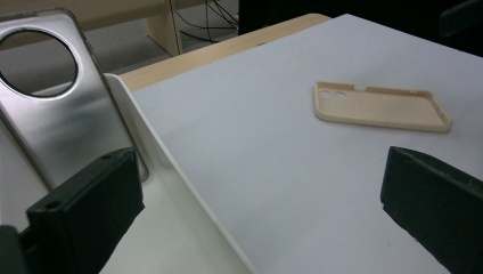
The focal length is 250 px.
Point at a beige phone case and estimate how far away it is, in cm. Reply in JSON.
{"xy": [378, 106], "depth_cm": 34.2}
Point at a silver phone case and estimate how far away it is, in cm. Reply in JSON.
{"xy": [68, 125], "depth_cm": 20.9}
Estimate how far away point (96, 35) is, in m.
2.092
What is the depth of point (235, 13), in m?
1.953
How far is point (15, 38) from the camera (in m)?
1.219
